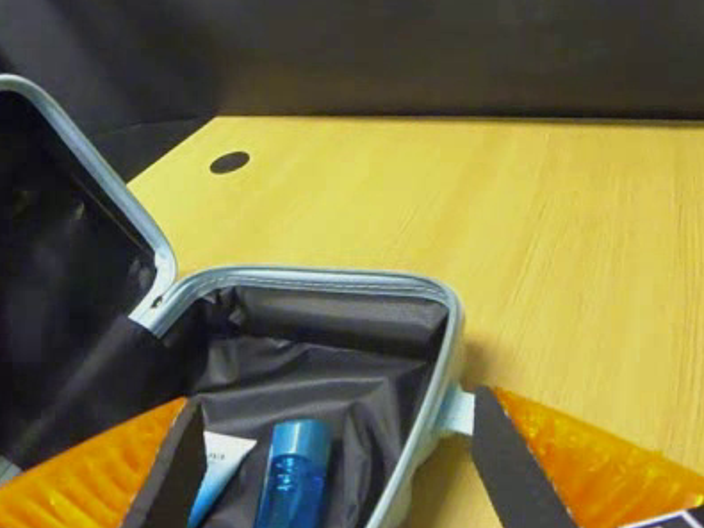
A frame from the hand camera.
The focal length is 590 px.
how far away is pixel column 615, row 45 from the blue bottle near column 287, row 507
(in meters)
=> 0.583 metres
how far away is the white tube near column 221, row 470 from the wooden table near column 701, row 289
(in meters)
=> 0.388 metres
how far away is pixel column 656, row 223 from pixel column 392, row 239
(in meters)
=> 0.249 metres
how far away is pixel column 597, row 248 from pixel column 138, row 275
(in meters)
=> 0.384 metres
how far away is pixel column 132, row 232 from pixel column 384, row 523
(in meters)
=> 0.311 metres
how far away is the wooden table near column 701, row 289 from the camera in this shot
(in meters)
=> 0.396 metres
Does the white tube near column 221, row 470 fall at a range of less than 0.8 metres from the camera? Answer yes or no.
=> Yes
